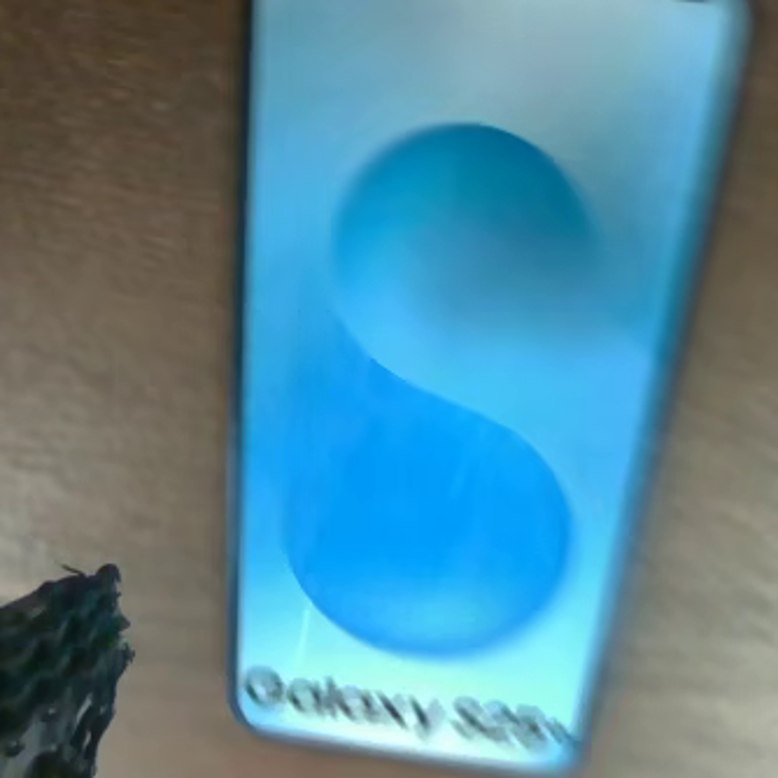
Q: According to the camera on the gripper, do we move up or down to point at the phone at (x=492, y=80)?
A: up
Q: Report the distance the phone lies ahead of the fingertips along the gripper's heading. In inches, please. Just the number.
A: 2.3
Q: Could you tell me how far to the left or right the phone is from the fingers (inches)? Just the number. Count left as positive.
A: -0.1
